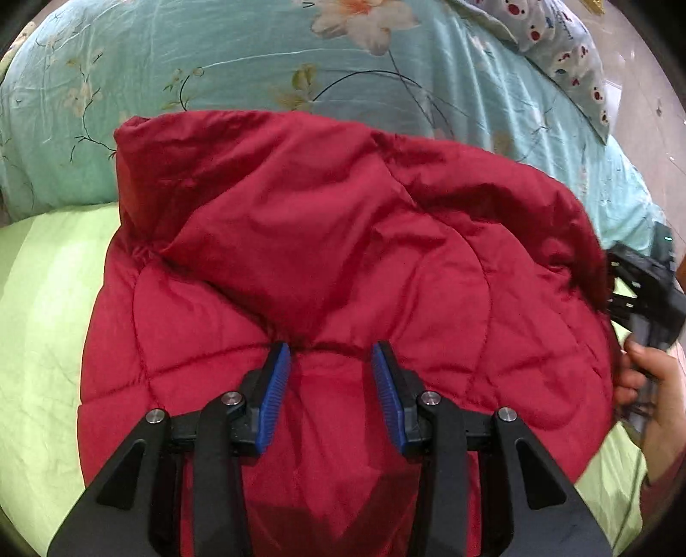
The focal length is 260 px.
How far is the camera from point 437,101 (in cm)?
22.2

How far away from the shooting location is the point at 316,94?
206 mm

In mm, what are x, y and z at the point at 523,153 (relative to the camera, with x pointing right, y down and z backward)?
(275, -181, -270)

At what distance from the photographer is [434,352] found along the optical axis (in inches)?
4.30

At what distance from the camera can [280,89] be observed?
0.197 meters

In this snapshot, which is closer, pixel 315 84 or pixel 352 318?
pixel 352 318

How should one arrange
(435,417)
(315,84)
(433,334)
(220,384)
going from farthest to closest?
(315,84), (433,334), (220,384), (435,417)

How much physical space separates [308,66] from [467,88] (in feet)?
0.585

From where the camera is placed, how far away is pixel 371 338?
0.379 ft

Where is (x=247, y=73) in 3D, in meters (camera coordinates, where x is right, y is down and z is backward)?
(-0.077, -0.191, -0.179)

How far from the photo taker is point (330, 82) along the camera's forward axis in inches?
7.87

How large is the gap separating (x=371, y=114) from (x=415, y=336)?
22.7 cm

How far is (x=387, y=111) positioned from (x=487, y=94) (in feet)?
0.458

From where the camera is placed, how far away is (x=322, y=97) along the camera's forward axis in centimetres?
21.0

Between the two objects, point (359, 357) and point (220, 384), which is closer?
point (220, 384)

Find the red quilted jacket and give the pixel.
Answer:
(343, 266)

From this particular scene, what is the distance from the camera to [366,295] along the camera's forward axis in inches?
4.79

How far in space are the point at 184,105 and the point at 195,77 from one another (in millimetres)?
31
